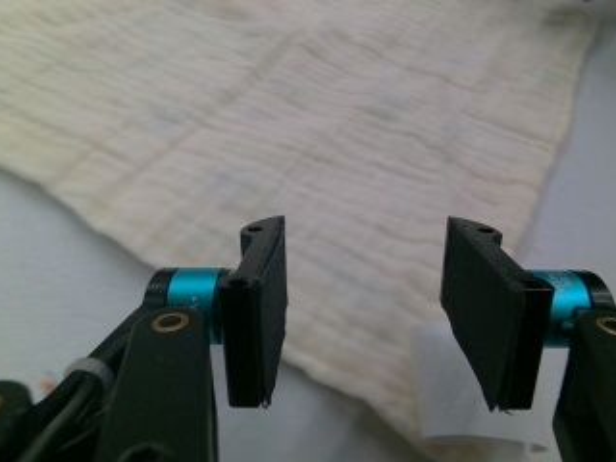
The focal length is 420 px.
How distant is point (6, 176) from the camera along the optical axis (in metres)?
0.157

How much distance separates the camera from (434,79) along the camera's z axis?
0.683 ft

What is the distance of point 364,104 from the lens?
19.3cm

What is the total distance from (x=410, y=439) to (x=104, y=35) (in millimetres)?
226

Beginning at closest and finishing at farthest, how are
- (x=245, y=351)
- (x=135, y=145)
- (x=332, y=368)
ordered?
(x=245, y=351)
(x=332, y=368)
(x=135, y=145)

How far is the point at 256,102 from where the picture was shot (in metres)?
0.189

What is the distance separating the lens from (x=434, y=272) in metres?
0.143

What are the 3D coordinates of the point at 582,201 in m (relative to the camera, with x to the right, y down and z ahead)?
(0.114, -0.012, 0.167)

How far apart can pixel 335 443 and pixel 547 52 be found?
23.7 centimetres

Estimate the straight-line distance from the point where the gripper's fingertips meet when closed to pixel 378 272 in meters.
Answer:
0.031

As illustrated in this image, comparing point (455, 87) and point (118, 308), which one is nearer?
point (118, 308)

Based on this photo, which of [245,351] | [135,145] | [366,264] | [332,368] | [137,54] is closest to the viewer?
[245,351]

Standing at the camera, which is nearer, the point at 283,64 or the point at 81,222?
the point at 81,222

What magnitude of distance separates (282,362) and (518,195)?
11.6 cm

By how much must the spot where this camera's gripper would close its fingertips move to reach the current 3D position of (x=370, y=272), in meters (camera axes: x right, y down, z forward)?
(0.007, 0.007, 0.029)

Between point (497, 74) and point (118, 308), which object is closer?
point (118, 308)

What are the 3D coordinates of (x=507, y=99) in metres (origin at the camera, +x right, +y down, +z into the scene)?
(0.099, -0.066, 0.203)

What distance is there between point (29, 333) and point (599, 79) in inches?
11.08

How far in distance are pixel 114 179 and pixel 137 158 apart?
0.013 m

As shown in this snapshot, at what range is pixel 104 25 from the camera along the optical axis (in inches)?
8.58

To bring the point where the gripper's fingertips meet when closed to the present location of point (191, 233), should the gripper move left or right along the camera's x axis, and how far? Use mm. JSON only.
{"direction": "left", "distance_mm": 55}

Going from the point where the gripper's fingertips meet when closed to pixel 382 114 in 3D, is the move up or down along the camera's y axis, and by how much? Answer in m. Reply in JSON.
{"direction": "up", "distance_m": 0.061}

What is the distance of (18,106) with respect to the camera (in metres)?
0.179

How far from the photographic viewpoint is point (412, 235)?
0.151 metres

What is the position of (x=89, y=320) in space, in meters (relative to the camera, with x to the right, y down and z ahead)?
(-0.065, 0.027, 0.127)

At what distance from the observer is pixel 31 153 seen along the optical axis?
0.539 ft

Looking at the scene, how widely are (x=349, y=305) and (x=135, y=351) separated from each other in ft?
0.266
